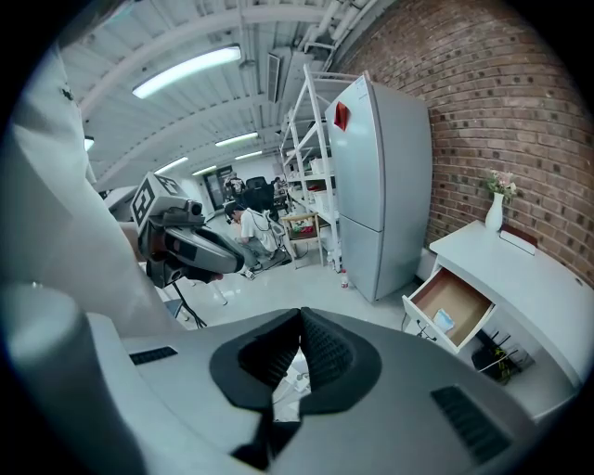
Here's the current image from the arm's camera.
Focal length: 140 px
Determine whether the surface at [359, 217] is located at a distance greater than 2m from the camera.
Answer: No
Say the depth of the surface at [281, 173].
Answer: 5.93m
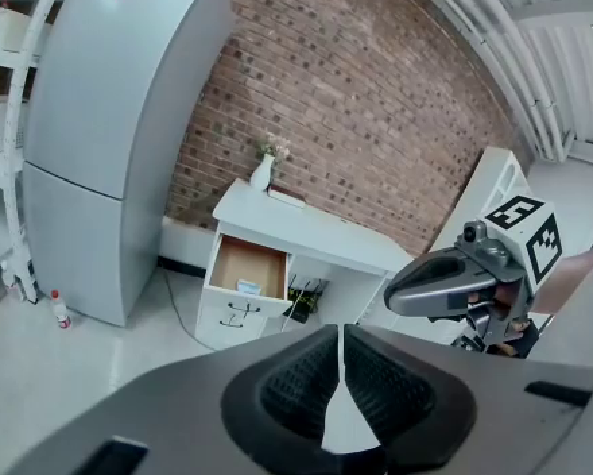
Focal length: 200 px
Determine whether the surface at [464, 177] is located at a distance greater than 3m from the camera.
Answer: No
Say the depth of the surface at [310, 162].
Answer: 1.41m
